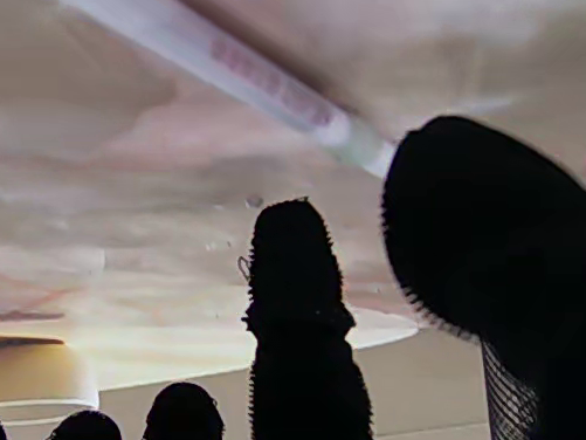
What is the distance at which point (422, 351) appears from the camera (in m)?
0.456

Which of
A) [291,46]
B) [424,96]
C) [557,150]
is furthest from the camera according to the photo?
[557,150]

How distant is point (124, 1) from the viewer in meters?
0.089

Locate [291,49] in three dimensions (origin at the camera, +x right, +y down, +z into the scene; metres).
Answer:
(-0.001, -0.028, 0.108)

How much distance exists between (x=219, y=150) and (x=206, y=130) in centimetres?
1.3

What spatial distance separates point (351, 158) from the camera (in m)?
0.150

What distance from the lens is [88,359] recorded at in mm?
479

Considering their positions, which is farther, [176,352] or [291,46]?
[176,352]

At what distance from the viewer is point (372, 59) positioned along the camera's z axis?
0.114 metres

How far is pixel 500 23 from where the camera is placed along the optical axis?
0.351 ft

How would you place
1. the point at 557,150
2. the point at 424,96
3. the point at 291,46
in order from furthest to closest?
the point at 557,150
the point at 424,96
the point at 291,46

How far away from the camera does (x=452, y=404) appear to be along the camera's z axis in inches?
16.98

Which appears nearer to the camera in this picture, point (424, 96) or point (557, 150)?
point (424, 96)

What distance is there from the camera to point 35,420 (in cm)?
45.6

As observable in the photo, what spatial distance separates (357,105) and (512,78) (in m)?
0.028

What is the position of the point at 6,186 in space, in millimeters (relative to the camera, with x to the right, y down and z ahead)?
(-80, -9, 169)

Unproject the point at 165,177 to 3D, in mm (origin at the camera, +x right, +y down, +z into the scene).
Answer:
(-34, -11, 165)

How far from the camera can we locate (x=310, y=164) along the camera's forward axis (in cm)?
16.0

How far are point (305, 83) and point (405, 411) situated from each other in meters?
0.348

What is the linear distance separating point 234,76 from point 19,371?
43.5 cm

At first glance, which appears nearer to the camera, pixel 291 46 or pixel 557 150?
pixel 291 46

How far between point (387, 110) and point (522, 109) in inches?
1.04
